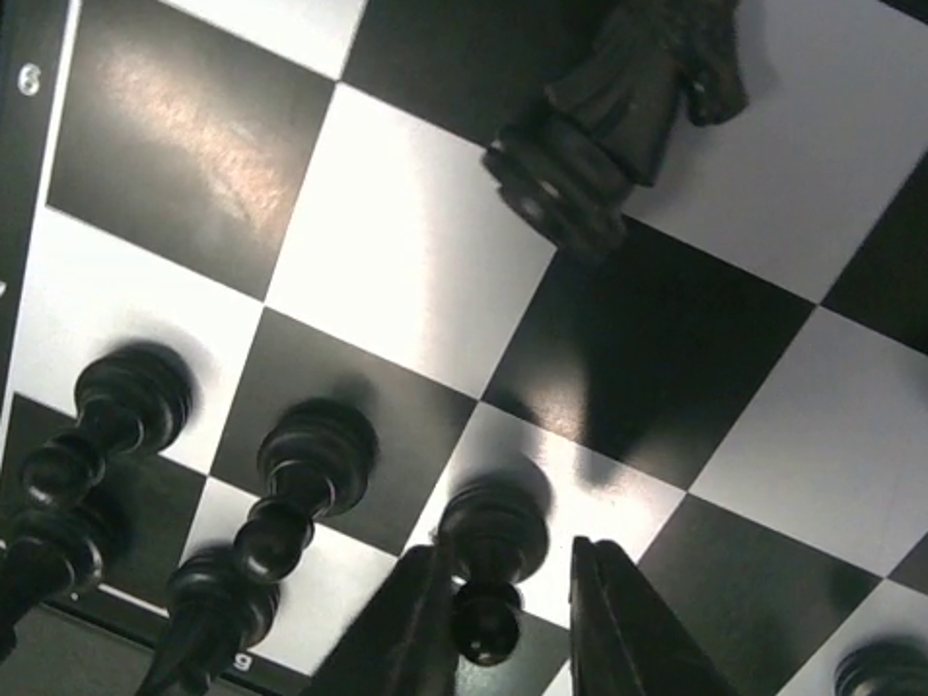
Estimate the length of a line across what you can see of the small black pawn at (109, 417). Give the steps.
Real size ≈ 2.5 cm
Opposite edges: (22, 473), (186, 368)
Size in the image = √((186 - 22)² + (473 - 368)²) = 195 px
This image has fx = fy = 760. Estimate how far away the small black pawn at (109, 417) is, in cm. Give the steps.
Distance from the camera = focal length × real size / size in the image = 760 × 2.5 / 195 = 9.7 cm
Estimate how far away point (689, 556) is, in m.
0.110
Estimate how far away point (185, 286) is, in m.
0.102
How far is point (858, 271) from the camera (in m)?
0.089
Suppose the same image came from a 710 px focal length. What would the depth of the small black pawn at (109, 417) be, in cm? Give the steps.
Distance from the camera = focal length × real size / size in the image = 710 × 2.5 / 195 = 9.1 cm
